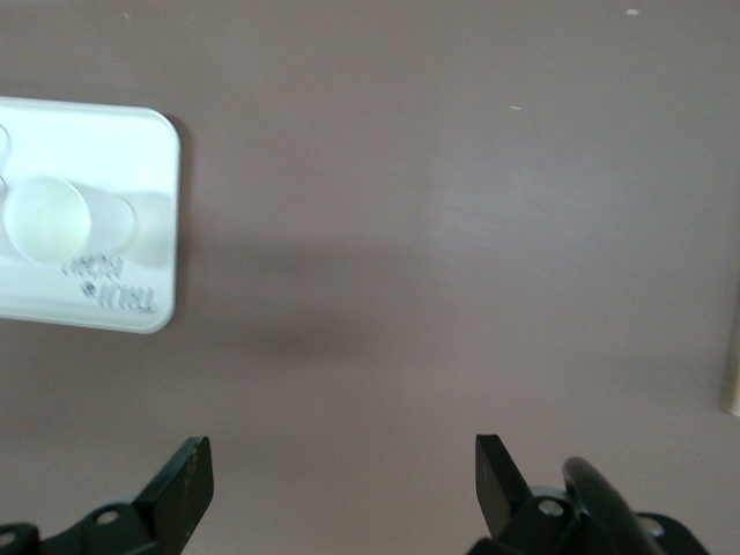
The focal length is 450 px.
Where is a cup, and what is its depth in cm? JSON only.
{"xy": [53, 217], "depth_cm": 38.8}
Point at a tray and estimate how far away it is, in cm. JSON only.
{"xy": [126, 149], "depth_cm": 44.2}
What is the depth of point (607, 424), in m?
0.437
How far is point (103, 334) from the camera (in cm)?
47.1
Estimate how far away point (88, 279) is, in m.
0.462
